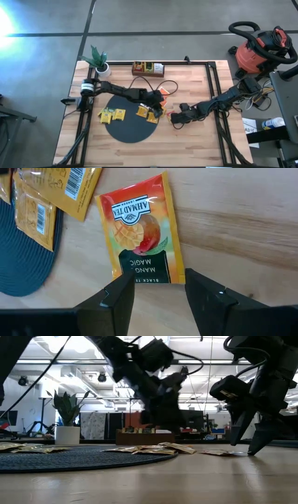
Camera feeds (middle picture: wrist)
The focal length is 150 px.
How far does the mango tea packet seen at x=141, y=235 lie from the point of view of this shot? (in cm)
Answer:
11.4
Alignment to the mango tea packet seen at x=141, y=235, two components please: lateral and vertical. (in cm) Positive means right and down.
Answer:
(-1.5, -2.6)
